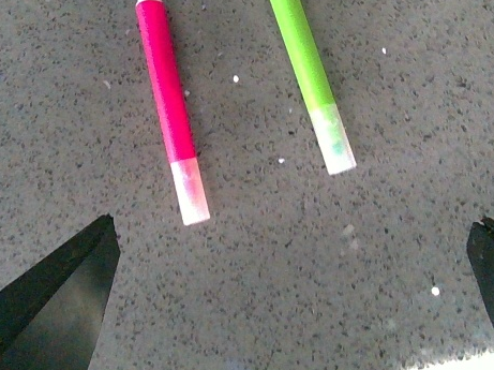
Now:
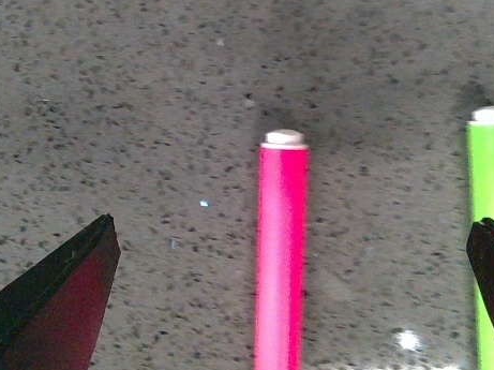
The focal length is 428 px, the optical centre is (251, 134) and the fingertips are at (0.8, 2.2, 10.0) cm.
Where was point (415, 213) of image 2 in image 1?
[242, 24]
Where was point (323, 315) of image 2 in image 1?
[202, 103]
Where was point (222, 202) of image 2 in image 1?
[128, 50]
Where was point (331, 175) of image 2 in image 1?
[186, 17]
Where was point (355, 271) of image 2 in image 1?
[214, 70]
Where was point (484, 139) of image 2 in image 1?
out of view
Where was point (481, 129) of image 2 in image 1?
out of view
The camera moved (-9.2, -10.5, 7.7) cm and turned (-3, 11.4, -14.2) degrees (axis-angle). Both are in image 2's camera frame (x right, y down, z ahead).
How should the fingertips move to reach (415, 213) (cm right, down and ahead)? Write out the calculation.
Same point in image 1: (242, 24)
Lens distortion: small
Without the rotation = (242, 24) rotated by (3, -11.4, 14.2) degrees = (187, -12)
Shift in x = 187 - 415 = -228 px
Pixels from centre = 187 - 251 = -64 px
Depth = (focal length · move right - pixels from centre · move ahead) / shift = (428 · (-9.2) - (-64) · 7.7) / (-228) = (-3937.6 - (-492.8)) / (-228) = -3444.8 / (-228) = 15.1 cm
Right of the camera = (x - centre x) · depth / focal length = (415 - 251) · 15.1 / 428 = 5.8 cm
Down from the camera = (y - centre y) · depth / focal length = (213 - 134) · 15.1 / 428 = 2.8 cm
From the fingertips = (right, down, depth) - fingertips = (5.8, 2.8, 15.1) - (0.8, 2.2, 10.0) = (5.0, 0.6, 5.1) cm
Between the fingers? no
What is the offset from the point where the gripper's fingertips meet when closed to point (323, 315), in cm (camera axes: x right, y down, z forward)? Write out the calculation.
Same point in image 1: (202, 103)
Lens distortion: small
Without the rotation = (202, 103) rotated by (3, -11.4, 14.2) degrees = (125, 56)
Shift in y = 56 - 315 = -259 px
Pixels from centre = 56 - 134 = -78 px
Depth = (focal length · move down - pixels from centre · move ahead) / shift = (428 · (-10.5) - (-78) · 7.7) / (-259) = (-4494 - (-600.6)) / (-259) = -3893.4 / (-259) = 15.0 cm
Right of the camera = (x - centre x) · depth / focal length = (323 - 251) · 15.0 / 428 = 2.5 cm
Down from the camera = (y - centre y) · depth / focal length = (315 - 134) · 15.0 / 428 = 6.3 cm
From the fingertips = (right, down, depth) - fingertips = (2.5, 6.3, 15.0) - (0.8, 2.2, 10.0) = (1.7, 4.1, 5.0) cm
Between the fingers? no
